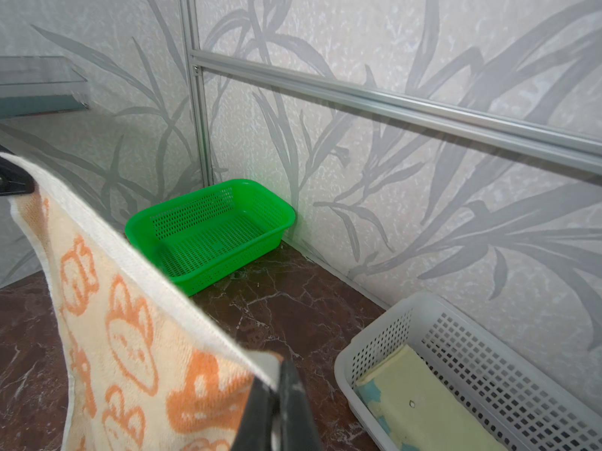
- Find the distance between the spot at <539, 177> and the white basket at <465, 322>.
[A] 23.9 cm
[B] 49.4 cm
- [A] 23.9 cm
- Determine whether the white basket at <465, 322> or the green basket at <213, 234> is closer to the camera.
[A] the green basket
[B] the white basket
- [B] the white basket
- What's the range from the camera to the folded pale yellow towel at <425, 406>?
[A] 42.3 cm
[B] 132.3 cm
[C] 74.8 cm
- [A] 42.3 cm
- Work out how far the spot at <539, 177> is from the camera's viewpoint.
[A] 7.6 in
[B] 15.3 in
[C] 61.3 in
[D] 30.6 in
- [B] 15.3 in
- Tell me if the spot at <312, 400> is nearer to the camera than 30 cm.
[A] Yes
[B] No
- [B] No
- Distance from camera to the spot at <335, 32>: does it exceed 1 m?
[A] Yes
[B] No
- [B] No
